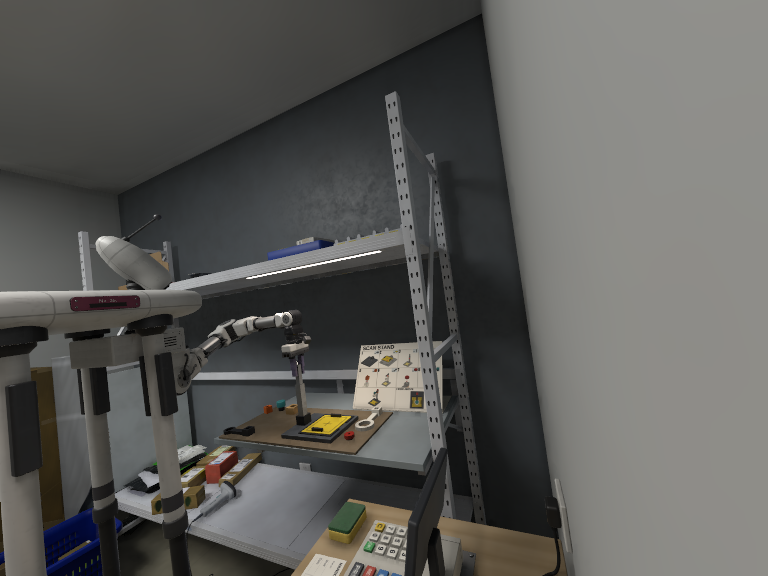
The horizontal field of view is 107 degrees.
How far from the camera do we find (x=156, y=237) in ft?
7.888

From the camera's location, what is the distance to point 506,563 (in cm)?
61.0

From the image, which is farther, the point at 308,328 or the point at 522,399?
the point at 308,328

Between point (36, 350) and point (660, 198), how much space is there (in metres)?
3.293

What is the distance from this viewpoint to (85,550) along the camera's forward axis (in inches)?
55.49

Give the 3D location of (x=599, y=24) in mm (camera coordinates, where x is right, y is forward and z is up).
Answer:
(65, 87, 79)

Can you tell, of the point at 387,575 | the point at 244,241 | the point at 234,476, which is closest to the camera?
the point at 387,575

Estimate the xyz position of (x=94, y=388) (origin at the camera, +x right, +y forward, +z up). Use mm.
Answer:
(-890, 887, -309)

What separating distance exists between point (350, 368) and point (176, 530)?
97.1 centimetres

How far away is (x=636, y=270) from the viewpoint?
0.282ft

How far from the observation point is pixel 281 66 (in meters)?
1.483

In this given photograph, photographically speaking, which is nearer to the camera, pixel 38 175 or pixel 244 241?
pixel 244 241

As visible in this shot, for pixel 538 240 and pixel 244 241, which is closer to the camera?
pixel 538 240

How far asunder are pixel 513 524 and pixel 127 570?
2.146 meters

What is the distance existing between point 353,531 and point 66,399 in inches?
81.73

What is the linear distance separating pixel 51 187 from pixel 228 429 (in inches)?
102.02

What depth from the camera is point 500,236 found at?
1319mm

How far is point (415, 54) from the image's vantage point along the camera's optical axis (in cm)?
146.7

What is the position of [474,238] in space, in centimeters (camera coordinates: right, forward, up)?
(42.9, 136.6, 23.5)

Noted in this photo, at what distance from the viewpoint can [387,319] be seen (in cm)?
155.8

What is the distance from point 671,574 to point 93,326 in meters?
1.005

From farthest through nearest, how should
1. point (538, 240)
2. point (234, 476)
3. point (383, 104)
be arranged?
point (234, 476) > point (383, 104) > point (538, 240)

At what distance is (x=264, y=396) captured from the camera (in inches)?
76.29
